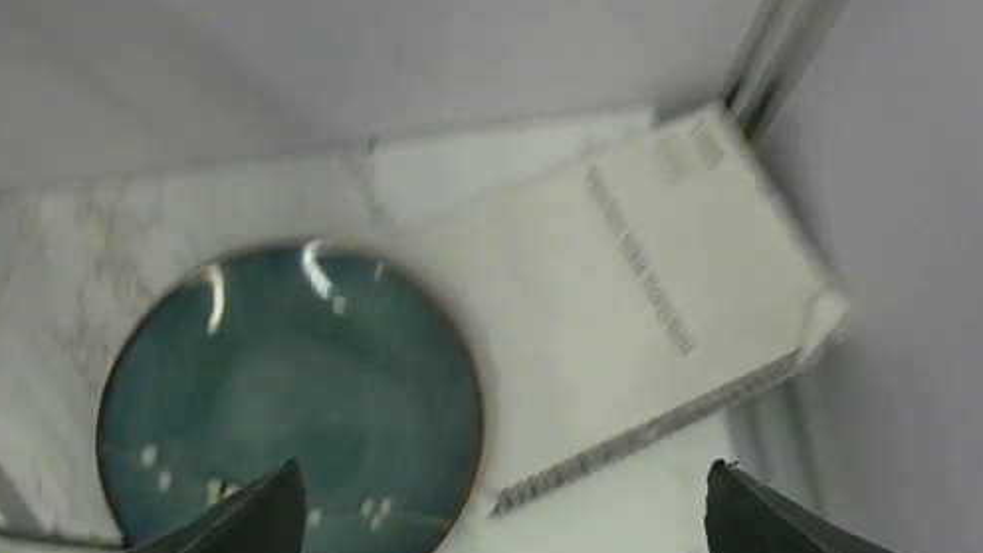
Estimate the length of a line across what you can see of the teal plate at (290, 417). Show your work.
Actual span ≈ 21.0 cm
Edges: (124, 348), (469, 494)
Span in pixels = √((469 - 124)² + (494 - 348)²) = 375 px
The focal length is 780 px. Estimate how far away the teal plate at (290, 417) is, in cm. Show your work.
Depth = focal length × actual span / span in pixels = 780 × 21.0 / 375 = 43.7 cm
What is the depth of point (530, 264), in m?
0.476
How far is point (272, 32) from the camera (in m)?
0.388
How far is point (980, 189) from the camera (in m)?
0.325
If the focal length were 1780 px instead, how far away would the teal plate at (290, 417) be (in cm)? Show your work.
Depth = focal length × actual span / span in pixels = 1780 × 21.0 / 375 = 99.7 cm
